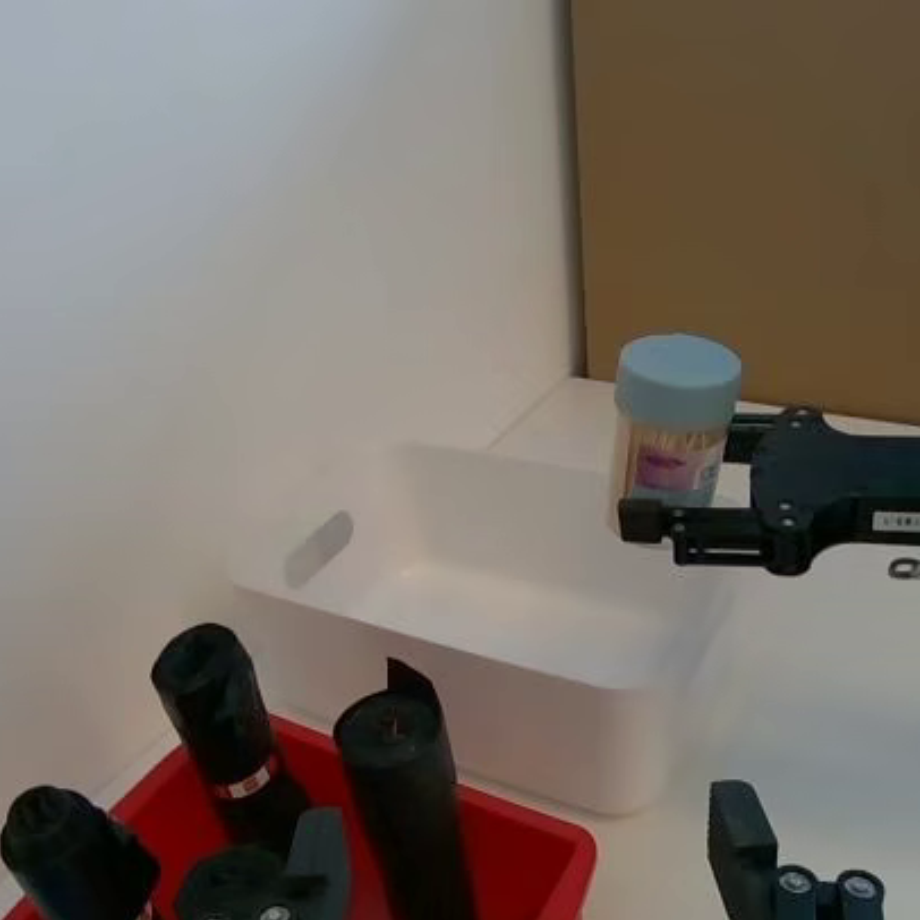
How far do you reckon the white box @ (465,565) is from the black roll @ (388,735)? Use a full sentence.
From the white box @ (465,565) to the black roll @ (388,735) it is 347 mm.

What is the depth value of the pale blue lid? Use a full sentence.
The estimated depth of the pale blue lid from the camera is 355 mm.

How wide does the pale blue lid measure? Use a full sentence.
The pale blue lid measures 46 mm across.

